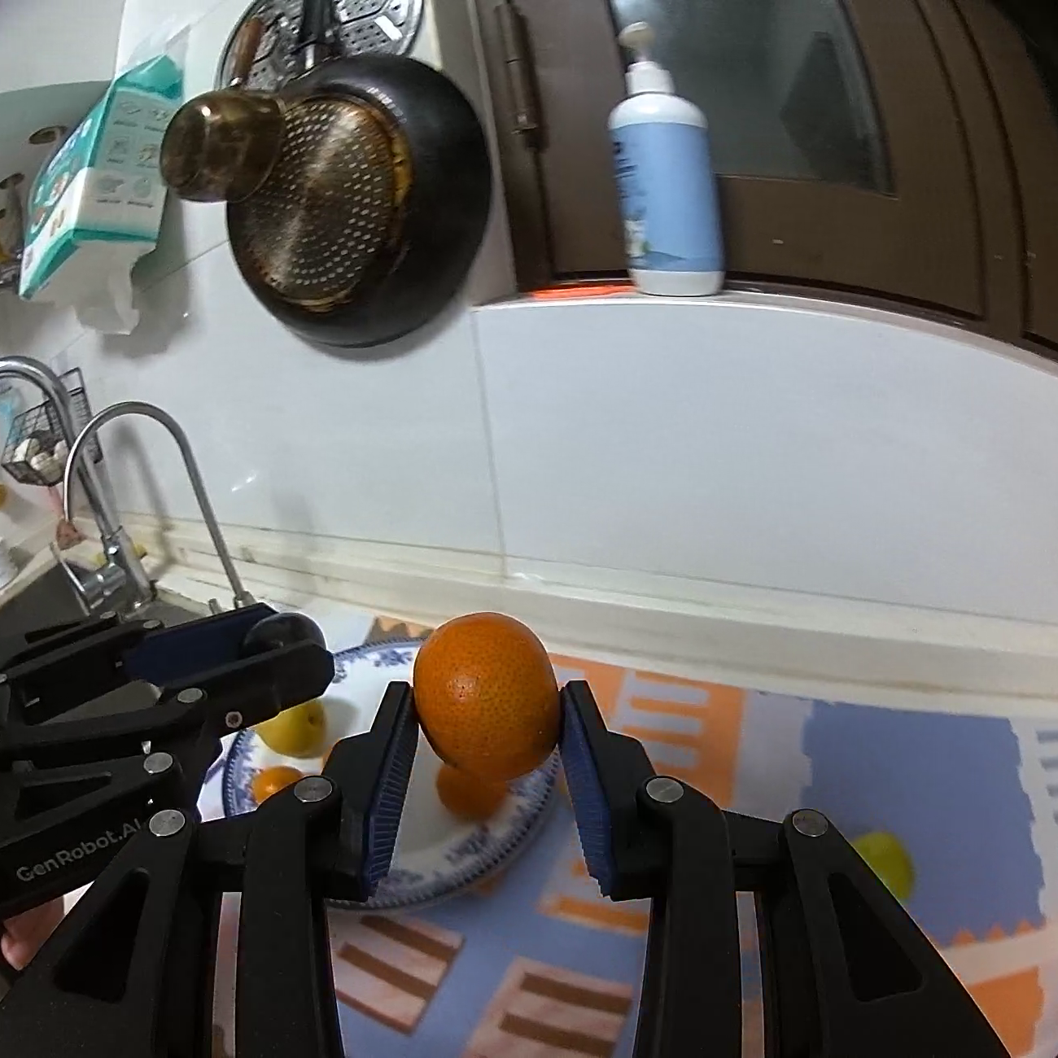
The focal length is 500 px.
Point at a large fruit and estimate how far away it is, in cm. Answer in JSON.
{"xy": [481, 681], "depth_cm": 10.2}
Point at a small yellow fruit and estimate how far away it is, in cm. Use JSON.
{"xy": [296, 732], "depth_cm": 28.6}
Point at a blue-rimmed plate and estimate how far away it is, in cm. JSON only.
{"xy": [440, 854], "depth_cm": 23.2}
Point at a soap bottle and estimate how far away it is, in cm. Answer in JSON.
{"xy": [657, 233], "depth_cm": 23.2}
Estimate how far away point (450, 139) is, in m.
0.212
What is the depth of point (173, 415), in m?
0.478
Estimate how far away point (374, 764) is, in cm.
8.5
